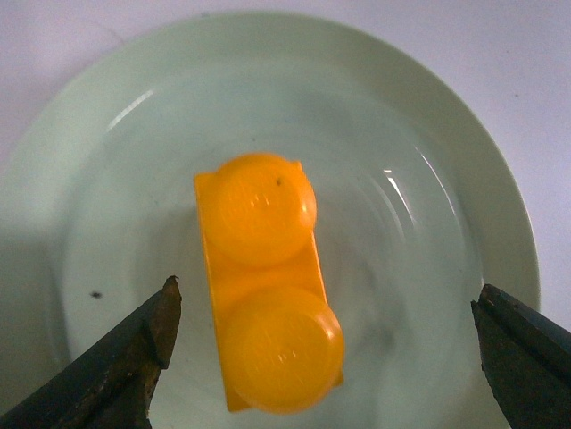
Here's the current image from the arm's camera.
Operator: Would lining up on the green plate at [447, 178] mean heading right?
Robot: yes
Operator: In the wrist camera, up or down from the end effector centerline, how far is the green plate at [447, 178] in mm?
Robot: 14 millimeters up
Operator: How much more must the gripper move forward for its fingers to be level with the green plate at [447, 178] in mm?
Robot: about 55 millimeters
